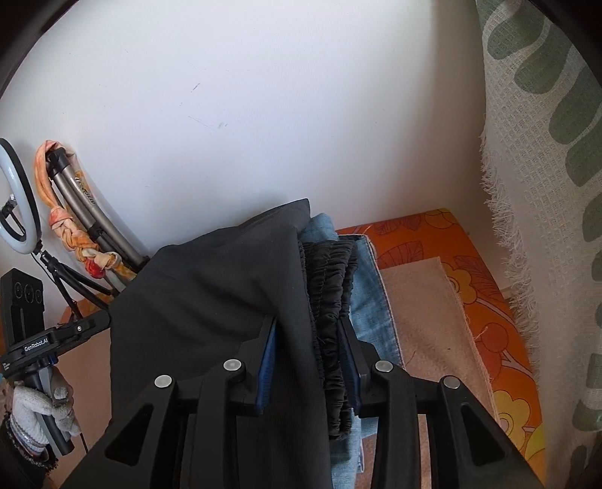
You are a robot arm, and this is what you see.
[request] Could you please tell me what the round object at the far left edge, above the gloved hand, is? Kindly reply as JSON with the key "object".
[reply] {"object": "ring light"}
[request] Which is closer to the camera if you compare point (134, 363) and the orange floral sheet at (489, 301)?
[reply] point (134, 363)
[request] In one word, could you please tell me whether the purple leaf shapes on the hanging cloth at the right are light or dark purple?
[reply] Green
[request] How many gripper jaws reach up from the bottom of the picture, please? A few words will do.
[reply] Two gripper jaws
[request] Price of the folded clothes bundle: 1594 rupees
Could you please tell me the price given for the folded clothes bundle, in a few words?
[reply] 1594 rupees
